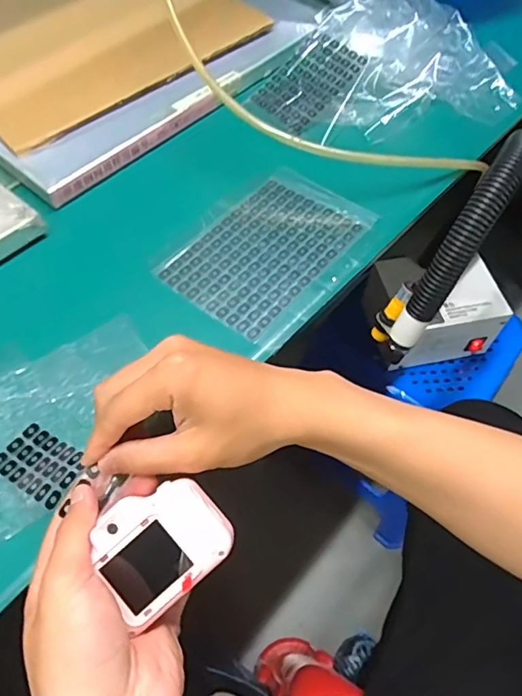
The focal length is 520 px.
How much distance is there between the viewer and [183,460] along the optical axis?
0.950 ft

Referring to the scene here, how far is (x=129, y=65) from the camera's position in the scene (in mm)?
645

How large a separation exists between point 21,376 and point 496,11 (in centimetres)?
96.3

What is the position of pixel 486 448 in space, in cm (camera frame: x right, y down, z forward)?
(13.9, 6.1, 31.7)

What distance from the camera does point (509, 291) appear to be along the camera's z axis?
1.46m

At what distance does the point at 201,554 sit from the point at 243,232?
286mm

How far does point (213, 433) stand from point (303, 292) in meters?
0.18

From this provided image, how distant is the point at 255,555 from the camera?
1.03m

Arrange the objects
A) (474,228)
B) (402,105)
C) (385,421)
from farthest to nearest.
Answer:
(402,105) > (474,228) > (385,421)

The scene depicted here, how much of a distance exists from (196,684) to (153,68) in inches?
31.70

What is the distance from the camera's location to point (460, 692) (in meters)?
0.48

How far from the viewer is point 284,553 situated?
3.421 feet

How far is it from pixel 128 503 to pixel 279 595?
0.84 metres

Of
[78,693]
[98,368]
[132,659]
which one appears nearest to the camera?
[78,693]

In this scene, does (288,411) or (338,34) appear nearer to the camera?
(288,411)

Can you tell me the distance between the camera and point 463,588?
0.51 meters

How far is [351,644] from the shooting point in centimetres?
79.3

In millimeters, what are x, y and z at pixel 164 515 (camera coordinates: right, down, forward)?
(-52, 90, 278)

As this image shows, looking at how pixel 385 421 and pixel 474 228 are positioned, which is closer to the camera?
pixel 385 421

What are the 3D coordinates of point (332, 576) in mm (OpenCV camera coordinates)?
(144, 457, 1035)

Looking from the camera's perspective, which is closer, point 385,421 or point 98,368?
point 385,421

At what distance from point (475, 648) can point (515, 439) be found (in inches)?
11.11

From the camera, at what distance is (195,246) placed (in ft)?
1.49
